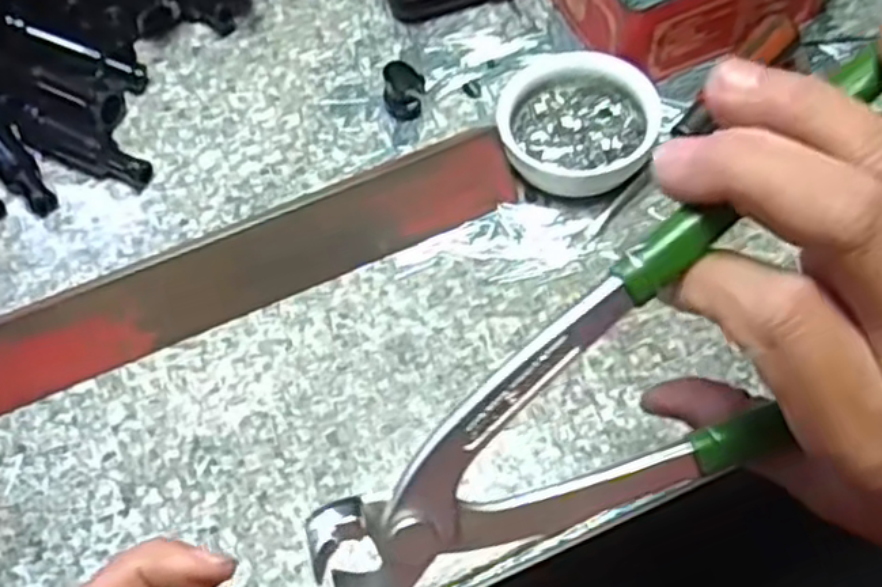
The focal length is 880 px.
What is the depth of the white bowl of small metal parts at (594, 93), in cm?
41.1
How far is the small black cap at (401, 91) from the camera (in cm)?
43.4
